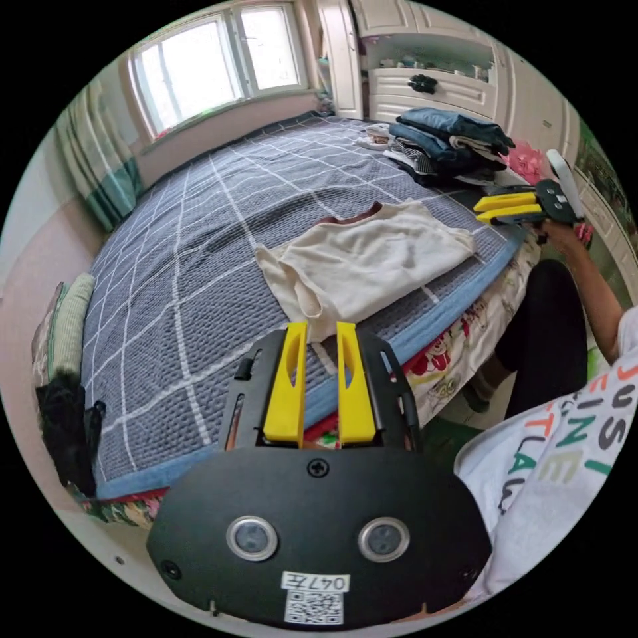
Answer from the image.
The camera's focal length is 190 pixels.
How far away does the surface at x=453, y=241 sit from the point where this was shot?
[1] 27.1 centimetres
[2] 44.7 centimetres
1

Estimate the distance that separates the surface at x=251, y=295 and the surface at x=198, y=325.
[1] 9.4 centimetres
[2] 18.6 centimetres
1

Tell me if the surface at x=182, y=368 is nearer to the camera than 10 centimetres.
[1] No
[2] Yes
1

